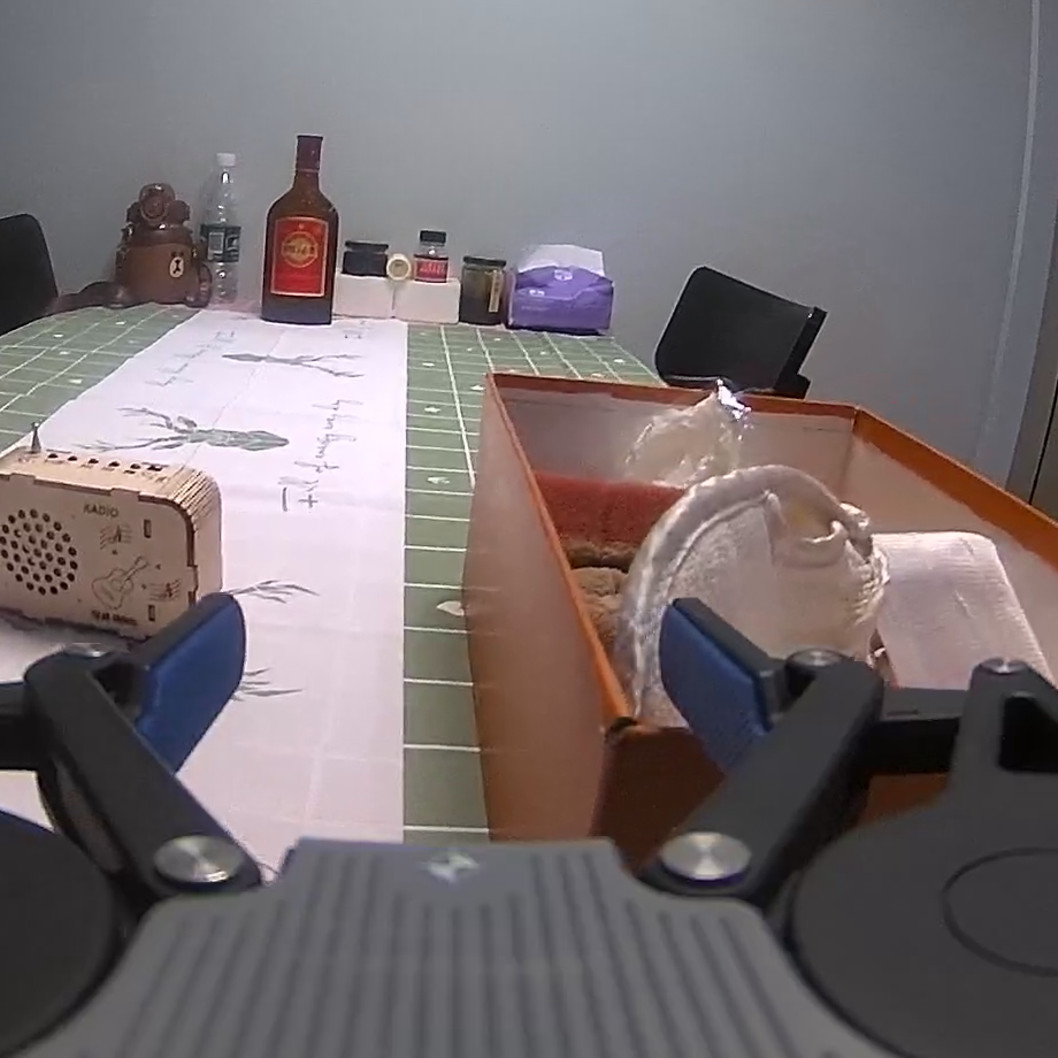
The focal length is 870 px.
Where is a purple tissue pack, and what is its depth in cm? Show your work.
Location: (554, 298)
Opposite edges: (511, 294), (612, 304)
Size in pixels = √((612 − 511)² + (304 − 294)²) = 101 px
Physical size ≈ 14.7 cm
Depth = focal length × physical size / size in pixels = 870 × 14.7 / 101 = 126.6 cm
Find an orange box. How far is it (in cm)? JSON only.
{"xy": [567, 765], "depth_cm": 18.1}
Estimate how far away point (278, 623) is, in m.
0.40
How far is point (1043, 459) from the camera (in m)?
2.47
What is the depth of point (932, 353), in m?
1.39
